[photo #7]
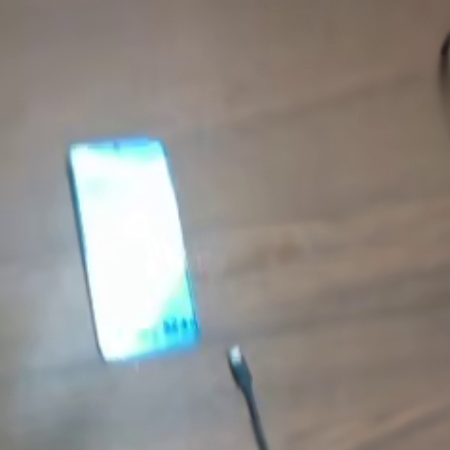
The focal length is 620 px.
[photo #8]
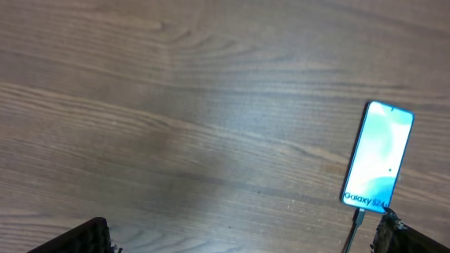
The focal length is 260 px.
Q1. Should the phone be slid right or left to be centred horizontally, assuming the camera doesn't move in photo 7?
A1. Right

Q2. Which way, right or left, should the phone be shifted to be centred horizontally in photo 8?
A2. Left

